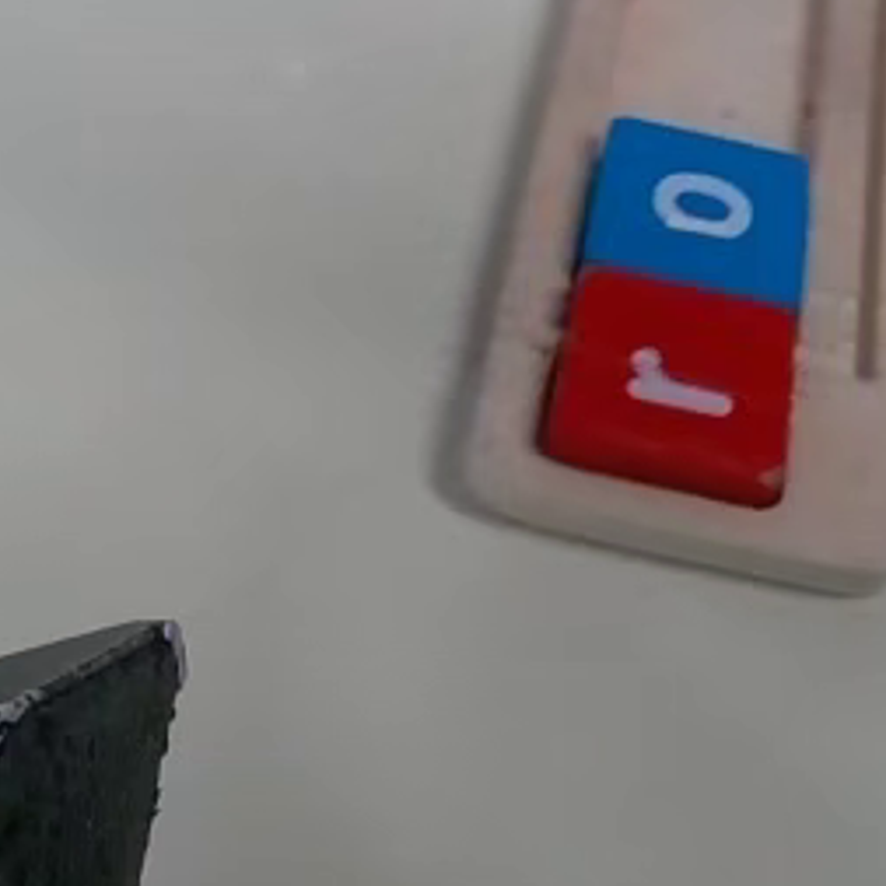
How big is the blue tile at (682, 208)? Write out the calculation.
True size ≈ 3.1 cm
Opposite edges: (593, 189), (808, 235)
Size in pixels = √((808 − 593)² + (235 − 189)²) = 220 px
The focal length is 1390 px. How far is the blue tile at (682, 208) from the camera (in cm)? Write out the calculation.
Depth = focal length × true size / size in pixels = 1390 × 3.1 / 220 = 19.6 cm
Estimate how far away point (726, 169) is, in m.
0.197
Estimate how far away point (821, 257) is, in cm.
20.0
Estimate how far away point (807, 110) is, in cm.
21.7
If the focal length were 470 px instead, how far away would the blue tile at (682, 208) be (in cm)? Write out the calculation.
Depth = focal length × true size / size in pixels = 470 × 3.1 / 220 = 6.6 cm
